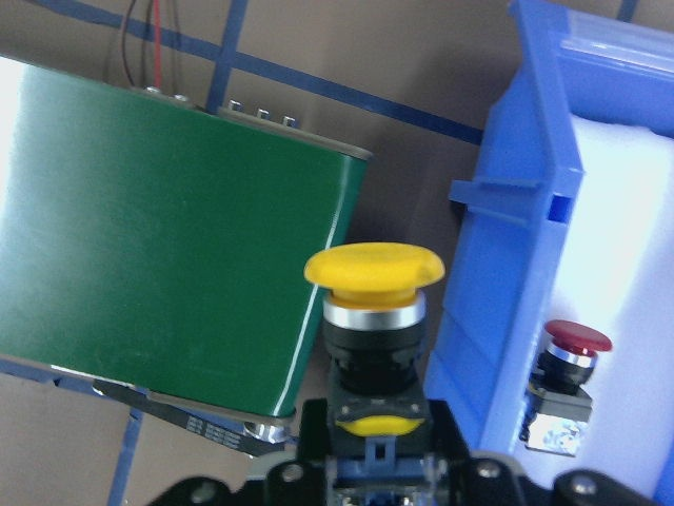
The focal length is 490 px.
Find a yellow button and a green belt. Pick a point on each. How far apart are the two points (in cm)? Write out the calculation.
Yellow button: pixel (375, 270), depth ≈ 13.8 cm
Green belt: pixel (158, 231), depth ≈ 25.3 cm
Offset across the image ≈ 10.5 cm
Depth offset = 25.3 - 13.8 = 11.5 cm
Total distance = √(offset across the image² + depth offset²) = √(10.5² + 11.5²) = 15.6 cm
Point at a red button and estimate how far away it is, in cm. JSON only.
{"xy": [569, 353], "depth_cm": 29.0}
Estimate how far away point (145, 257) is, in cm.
25.5
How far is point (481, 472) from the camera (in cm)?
11.1
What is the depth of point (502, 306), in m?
0.22
